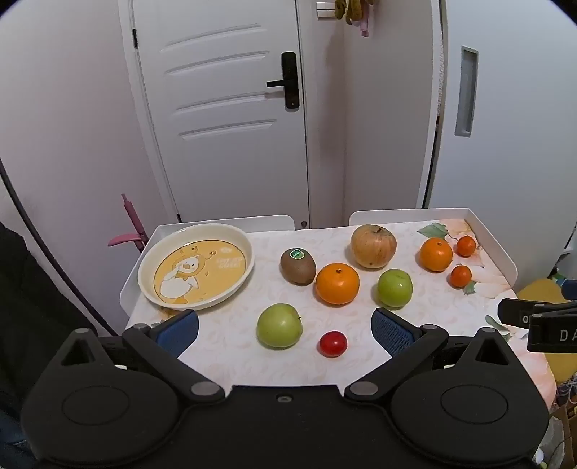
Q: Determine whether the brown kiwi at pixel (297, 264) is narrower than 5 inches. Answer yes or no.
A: Yes.
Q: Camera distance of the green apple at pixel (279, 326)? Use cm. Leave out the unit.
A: 30.4
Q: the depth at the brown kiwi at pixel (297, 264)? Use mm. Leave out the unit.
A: 396
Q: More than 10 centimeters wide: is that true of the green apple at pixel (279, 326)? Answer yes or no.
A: No.
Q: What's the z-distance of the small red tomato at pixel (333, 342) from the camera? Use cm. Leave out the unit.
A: 30.0
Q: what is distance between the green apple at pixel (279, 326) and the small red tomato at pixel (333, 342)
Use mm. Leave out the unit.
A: 67
